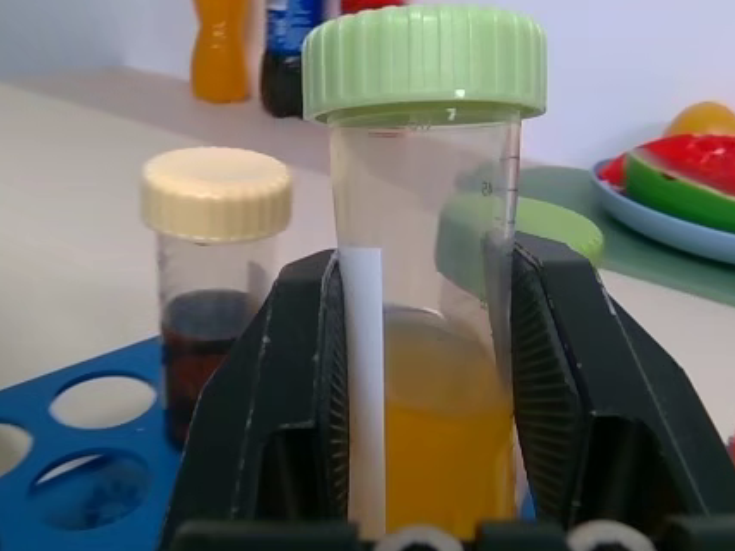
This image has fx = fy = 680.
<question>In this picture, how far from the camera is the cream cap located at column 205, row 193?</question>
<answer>137mm</answer>
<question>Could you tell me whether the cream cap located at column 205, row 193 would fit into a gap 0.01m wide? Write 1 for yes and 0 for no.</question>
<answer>0</answer>
